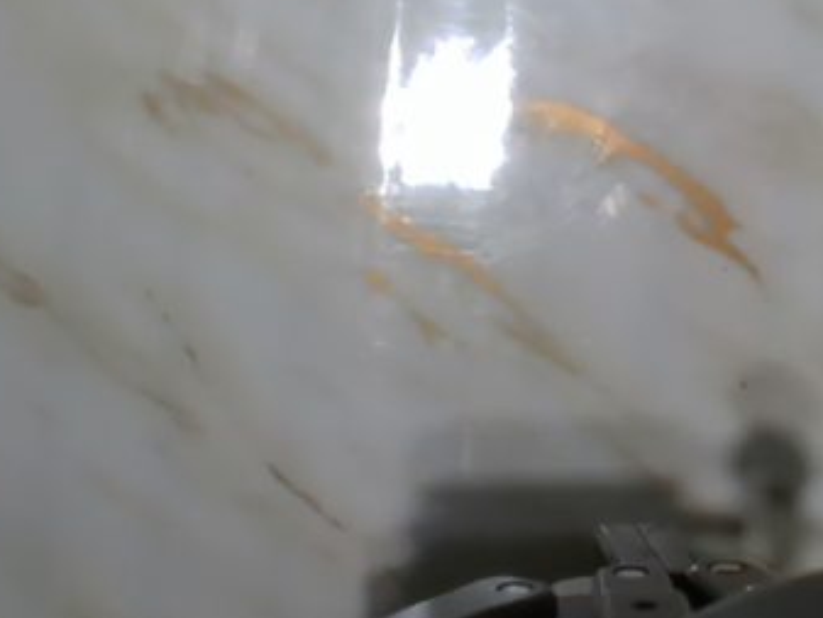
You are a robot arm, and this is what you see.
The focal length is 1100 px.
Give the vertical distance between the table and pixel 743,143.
~0.0 centimetres
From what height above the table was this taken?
~42.3 centimetres
